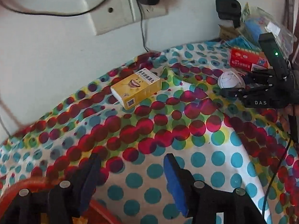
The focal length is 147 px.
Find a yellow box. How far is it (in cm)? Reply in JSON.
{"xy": [136, 88], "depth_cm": 26.9}
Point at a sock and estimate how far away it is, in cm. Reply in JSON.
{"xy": [231, 80], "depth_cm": 22.7}
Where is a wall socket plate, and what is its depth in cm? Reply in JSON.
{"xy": [120, 11], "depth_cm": 23.1}
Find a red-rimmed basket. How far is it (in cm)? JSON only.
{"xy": [110, 218], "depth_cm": 14.0}
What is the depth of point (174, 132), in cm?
23.5
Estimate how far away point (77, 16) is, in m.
0.21
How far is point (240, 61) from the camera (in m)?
0.28
